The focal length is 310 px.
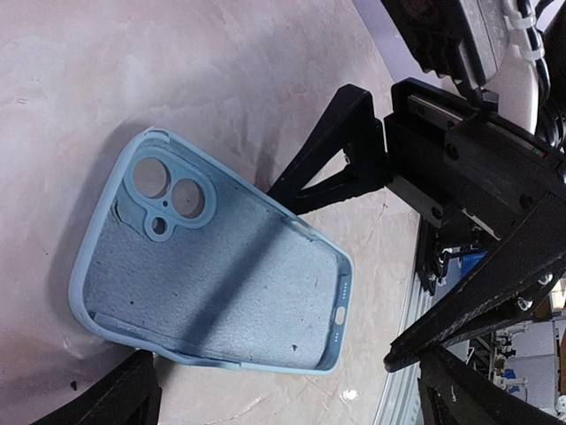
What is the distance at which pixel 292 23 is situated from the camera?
221 mm

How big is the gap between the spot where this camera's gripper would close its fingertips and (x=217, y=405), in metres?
0.05

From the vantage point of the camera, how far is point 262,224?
0.15 m

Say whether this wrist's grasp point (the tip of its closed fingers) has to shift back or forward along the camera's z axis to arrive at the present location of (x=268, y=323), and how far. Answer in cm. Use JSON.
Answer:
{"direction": "forward", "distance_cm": 4.9}

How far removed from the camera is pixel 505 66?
9.1cm

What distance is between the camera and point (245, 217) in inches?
5.56

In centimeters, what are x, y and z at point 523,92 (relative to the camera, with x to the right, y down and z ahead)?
(9.6, -4.8, 9.3)

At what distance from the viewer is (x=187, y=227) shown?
0.12 m

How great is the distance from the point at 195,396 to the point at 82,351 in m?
0.05

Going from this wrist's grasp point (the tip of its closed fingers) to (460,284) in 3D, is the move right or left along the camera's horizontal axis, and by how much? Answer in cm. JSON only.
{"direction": "right", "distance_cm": 5.4}

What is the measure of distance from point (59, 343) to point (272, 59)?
19.2 cm

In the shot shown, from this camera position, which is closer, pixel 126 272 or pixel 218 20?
pixel 126 272

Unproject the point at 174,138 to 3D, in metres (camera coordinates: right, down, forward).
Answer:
(-0.042, -0.029, 0.114)

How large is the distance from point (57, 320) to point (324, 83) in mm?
241

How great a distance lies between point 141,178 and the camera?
0.11m

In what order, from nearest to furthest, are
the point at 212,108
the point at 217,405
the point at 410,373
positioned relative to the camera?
the point at 217,405 → the point at 212,108 → the point at 410,373

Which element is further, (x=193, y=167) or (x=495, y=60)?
(x=193, y=167)

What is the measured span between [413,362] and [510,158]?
0.09 meters

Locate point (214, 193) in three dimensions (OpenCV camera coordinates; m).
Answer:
(-0.029, -0.008, 0.130)

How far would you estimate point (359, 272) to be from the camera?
9.22 inches

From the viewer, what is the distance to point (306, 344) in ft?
0.53

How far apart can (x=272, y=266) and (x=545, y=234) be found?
0.387 feet

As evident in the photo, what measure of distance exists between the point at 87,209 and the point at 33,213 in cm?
2.0

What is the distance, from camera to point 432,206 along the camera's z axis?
0.15 m

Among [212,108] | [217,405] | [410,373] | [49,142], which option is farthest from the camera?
[410,373]

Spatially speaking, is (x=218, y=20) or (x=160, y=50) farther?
(x=218, y=20)

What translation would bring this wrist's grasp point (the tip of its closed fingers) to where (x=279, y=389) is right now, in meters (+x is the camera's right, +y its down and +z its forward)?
(-0.003, 0.042, 0.053)
